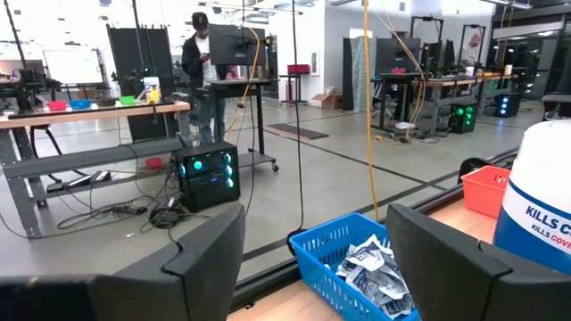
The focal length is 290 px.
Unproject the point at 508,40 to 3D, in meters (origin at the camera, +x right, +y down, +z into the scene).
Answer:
(3.173, -1.761, 4.095)

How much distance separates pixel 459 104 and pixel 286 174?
2.398m

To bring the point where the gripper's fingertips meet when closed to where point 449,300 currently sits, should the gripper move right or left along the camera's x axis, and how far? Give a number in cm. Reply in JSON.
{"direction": "right", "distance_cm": 3.0}

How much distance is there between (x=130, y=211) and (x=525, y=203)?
2.101 m

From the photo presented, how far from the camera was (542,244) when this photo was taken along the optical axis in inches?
5.56

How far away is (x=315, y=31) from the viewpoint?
4607mm

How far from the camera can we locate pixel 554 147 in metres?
0.131

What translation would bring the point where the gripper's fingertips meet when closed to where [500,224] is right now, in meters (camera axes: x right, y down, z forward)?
(0.115, 0.017, 0.059)

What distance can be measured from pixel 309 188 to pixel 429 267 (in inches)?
81.21

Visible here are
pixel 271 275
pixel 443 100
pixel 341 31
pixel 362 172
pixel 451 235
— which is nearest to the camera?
pixel 451 235

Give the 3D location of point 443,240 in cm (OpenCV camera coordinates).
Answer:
(4.0, 2.0, 7.4)

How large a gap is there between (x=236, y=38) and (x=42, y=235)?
1782 mm

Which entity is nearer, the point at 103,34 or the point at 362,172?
the point at 362,172

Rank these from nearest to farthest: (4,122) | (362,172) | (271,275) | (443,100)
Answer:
(271,275)
(4,122)
(362,172)
(443,100)

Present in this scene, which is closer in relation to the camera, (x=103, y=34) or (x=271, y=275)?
(x=271, y=275)

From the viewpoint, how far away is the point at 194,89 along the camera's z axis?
241.1 cm

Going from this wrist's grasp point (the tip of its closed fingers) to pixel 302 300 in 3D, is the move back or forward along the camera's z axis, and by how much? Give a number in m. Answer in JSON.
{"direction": "forward", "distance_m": 0.195}

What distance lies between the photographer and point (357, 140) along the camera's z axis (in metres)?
3.275

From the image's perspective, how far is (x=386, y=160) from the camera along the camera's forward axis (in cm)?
268.0

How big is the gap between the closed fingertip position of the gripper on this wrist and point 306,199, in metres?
1.886

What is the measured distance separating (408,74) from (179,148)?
268.5 cm

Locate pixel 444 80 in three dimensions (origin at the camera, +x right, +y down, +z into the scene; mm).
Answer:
(1774, -934, 3239)

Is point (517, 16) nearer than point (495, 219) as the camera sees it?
No

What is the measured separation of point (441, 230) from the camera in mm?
79

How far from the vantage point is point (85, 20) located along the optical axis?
10.892 ft

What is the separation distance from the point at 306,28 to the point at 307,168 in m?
3.162

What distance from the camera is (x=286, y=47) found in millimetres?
4706
